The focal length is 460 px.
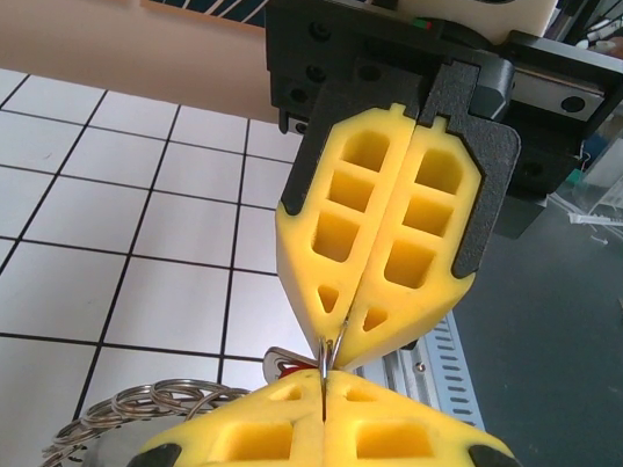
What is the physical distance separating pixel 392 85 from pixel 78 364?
0.347 metres

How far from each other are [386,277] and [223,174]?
18.68 inches

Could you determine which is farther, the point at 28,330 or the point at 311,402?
the point at 28,330

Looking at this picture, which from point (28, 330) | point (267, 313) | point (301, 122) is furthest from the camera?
point (267, 313)

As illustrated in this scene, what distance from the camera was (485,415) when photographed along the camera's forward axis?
0.421 m

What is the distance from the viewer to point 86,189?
495 millimetres

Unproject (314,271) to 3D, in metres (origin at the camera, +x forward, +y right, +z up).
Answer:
(0.111, 0.001, -0.009)

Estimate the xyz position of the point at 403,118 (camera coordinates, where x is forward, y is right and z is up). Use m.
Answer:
(0.118, 0.024, 0.030)

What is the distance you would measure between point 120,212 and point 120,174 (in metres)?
0.064

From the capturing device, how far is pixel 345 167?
116 mm

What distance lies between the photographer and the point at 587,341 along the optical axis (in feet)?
1.706

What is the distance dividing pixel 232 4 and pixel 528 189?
59.0 cm

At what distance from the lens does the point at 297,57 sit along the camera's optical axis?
14.0 centimetres

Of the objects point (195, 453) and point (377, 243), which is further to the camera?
point (377, 243)

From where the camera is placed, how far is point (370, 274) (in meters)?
0.111

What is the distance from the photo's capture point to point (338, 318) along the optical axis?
0.358 ft

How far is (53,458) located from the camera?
304 mm

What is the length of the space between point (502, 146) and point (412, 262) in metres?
0.037

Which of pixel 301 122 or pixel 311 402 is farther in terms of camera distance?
pixel 301 122

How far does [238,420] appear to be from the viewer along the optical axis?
0.237 ft

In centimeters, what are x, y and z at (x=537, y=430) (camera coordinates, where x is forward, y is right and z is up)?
(42.3, 21.0, -18.3)

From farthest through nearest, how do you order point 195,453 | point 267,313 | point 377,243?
point 267,313 → point 377,243 → point 195,453

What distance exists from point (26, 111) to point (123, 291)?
0.306 m
